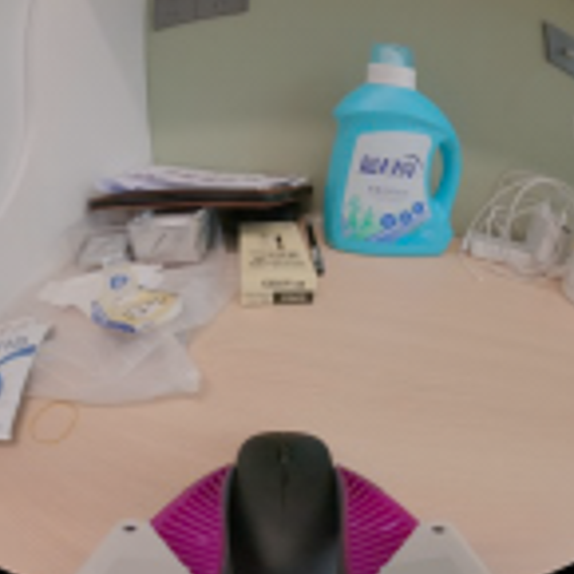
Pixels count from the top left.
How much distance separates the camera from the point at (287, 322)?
31.8 centimeters.

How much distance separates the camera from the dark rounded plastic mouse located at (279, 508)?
10.7 centimeters.

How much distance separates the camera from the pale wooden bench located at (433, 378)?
25.7 centimeters.

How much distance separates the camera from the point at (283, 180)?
47.3 centimeters.

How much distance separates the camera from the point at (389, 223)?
41.1 centimeters.

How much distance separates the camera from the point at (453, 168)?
40.4 centimeters.

